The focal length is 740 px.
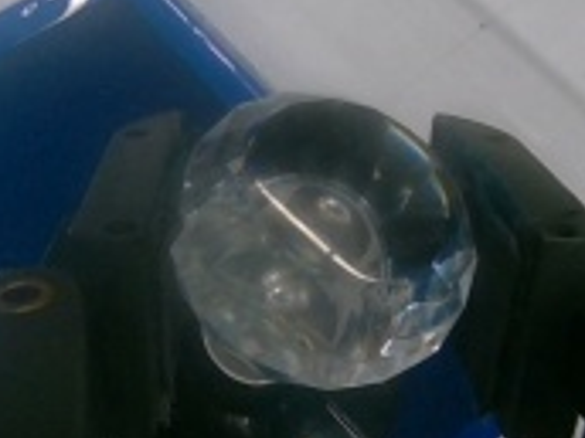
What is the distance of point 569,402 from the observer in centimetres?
8.6

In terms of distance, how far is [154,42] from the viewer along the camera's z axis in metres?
0.159

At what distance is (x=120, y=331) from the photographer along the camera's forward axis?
0.078m

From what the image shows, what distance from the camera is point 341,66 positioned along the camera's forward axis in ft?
0.607

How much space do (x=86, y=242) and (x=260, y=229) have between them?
0.067ft

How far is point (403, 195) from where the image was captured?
0.290 feet

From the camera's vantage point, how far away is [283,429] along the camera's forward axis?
10.4cm

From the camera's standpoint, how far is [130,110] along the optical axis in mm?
152

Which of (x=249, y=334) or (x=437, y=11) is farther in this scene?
(x=437, y=11)

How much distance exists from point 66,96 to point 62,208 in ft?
0.084

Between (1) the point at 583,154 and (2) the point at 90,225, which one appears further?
(1) the point at 583,154

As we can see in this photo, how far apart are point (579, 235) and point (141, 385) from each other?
4.9 centimetres

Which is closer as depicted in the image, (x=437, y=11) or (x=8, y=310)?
(x=8, y=310)

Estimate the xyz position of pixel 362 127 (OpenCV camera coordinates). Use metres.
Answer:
(0.008, -0.011, 0.090)

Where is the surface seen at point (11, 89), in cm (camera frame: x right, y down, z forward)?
(-5.8, -2.7, 14.8)

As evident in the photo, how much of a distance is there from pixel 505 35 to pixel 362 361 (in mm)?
141

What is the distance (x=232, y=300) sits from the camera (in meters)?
0.085
